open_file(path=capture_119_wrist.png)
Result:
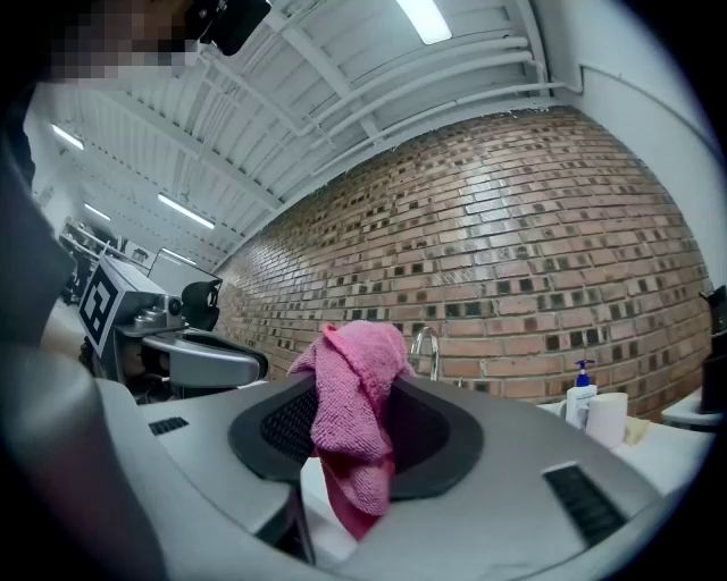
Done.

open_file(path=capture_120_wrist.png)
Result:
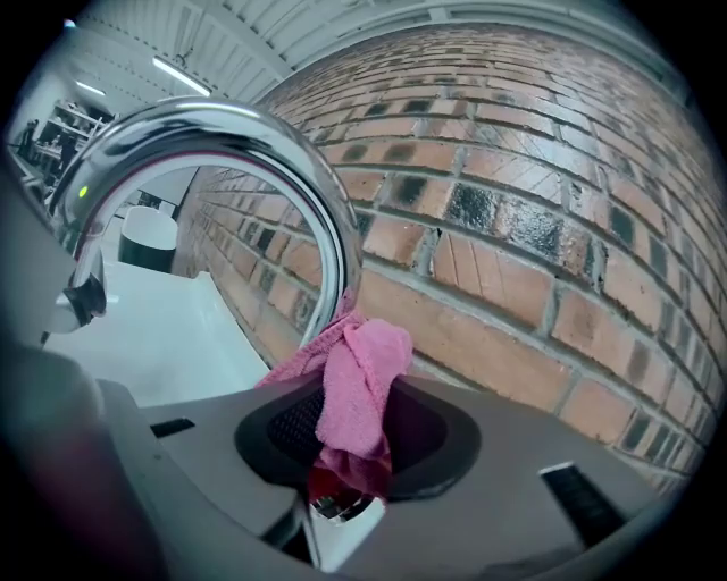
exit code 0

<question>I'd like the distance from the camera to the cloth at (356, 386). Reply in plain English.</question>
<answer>The camera is 8.0 cm from the cloth at (356, 386).</answer>
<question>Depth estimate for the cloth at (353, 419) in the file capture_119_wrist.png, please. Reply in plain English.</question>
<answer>It's roughly 7.7 cm from the lens.</answer>
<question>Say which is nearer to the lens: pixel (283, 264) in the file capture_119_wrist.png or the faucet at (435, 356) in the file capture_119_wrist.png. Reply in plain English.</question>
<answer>Closer: the faucet at (435, 356) in the file capture_119_wrist.png</answer>
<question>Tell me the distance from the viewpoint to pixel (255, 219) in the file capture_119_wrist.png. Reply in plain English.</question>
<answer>That's 286.5 cm.</answer>
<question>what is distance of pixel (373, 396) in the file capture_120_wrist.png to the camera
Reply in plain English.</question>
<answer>That's 8.2 cm.</answer>
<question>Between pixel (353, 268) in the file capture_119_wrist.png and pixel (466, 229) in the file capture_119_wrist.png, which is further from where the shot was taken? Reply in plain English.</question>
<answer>Looks like pixel (353, 268) in the file capture_119_wrist.png.</answer>
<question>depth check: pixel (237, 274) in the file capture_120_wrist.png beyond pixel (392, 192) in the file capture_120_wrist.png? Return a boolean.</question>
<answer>true</answer>
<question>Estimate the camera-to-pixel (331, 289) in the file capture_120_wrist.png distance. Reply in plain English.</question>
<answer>That's 9.2 cm.</answer>
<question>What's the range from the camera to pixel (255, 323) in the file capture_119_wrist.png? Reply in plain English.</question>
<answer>About 131.3 cm.</answer>
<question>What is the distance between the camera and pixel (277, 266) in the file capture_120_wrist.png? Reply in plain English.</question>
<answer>About 25.8 cm from the camera.</answer>
